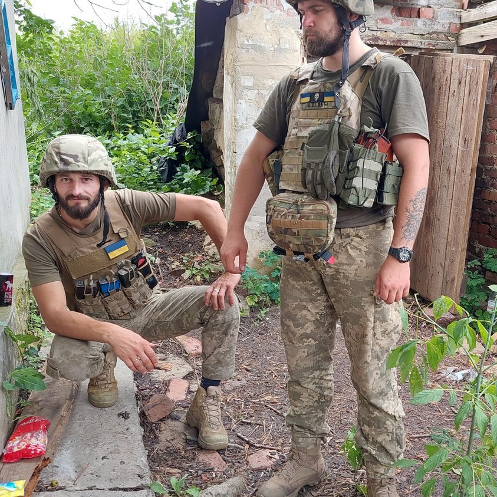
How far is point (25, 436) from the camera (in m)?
2.40
